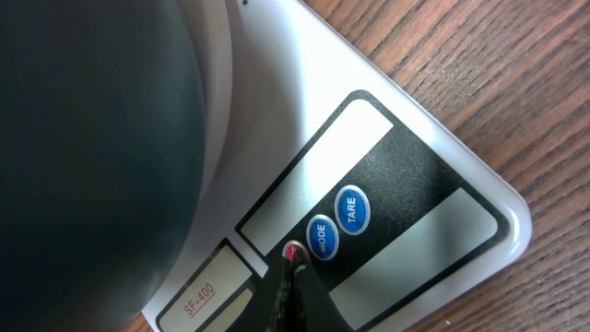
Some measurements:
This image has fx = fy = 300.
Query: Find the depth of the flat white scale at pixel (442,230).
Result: 8.2 centimeters
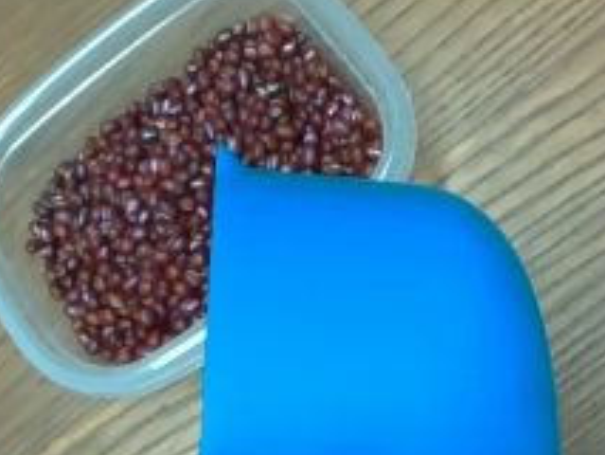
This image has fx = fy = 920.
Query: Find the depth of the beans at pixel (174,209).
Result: 33.6 centimeters
